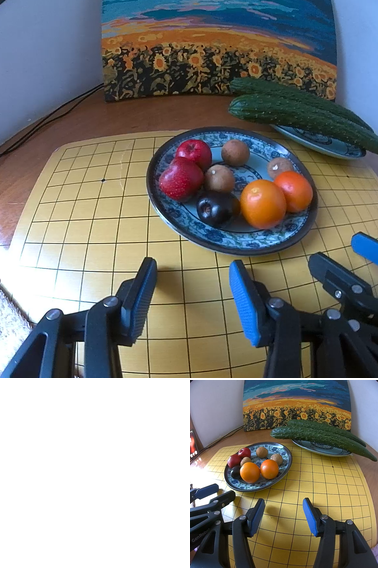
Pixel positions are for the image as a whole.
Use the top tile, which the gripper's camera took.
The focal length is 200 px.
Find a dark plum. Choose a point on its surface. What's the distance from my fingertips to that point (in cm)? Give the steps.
Where the fingertips would meet: pixel (191, 264), depth ≈ 13.1 cm
Dark plum: pixel (214, 208), depth ≈ 12.4 cm
Ahead = object depth - fingertip depth = 12.4 - 13.1 = -0.7 cm
Right of the fingertips ≈ 1.4 cm
Down from the fingertips ≈ -3.7 cm
Total distance = sqrt(ahead^2 + right^2 + down^2) = sqrt((-0.7)^2 + 1.4^2 + (-3.7)^2) = 4.0 cm
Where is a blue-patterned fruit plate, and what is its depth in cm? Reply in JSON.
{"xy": [187, 218], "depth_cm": 14.4}
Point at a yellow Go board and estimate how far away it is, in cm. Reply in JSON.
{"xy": [95, 237], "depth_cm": 14.0}
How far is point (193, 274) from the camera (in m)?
0.13
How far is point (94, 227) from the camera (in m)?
0.14
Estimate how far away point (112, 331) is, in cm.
6.1
